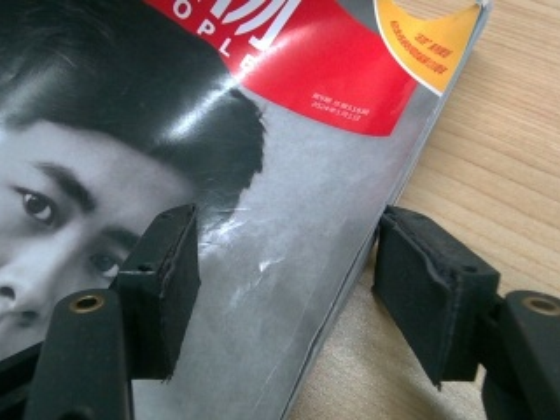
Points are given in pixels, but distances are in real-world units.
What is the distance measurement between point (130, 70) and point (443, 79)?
103mm

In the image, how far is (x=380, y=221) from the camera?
0.299ft

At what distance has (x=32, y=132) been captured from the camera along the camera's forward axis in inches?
4.74

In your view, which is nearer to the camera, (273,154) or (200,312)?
(200,312)

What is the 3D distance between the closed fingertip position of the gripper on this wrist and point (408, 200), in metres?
0.039

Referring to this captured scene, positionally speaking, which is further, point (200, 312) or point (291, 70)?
point (291, 70)

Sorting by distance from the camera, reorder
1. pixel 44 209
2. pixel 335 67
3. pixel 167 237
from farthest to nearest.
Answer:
pixel 335 67 > pixel 44 209 > pixel 167 237

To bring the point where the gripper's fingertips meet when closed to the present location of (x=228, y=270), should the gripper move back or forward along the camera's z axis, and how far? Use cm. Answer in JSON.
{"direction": "back", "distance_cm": 2.1}

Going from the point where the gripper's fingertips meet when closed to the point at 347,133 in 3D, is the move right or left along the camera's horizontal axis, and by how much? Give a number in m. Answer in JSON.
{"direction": "right", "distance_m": 0.018}

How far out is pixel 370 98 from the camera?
119 millimetres

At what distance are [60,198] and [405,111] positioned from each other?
0.101 meters

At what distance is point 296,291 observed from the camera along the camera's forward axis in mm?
89

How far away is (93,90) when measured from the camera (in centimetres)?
12.8

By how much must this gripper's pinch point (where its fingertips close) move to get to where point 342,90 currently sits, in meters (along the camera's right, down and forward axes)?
(0.018, -0.045, 0.010)

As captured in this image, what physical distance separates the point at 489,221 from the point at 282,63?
0.083 metres

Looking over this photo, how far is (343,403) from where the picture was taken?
0.314 feet

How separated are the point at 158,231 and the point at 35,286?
3.9 centimetres

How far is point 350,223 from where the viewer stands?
9.5 cm

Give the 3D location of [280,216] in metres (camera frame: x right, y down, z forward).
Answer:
(0.000, 0.002, 0.098)

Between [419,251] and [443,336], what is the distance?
0.054ft

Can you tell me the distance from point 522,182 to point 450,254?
70 millimetres

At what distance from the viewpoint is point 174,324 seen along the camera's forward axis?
2.81 inches

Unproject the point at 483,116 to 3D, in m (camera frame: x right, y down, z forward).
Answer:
(0.071, -0.033, 0.137)

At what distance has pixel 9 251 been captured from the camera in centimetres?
9.5

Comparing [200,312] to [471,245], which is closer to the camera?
[200,312]

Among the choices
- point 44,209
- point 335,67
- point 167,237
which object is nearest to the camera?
point 167,237

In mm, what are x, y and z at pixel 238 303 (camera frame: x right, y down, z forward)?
(-10, 22, 89)
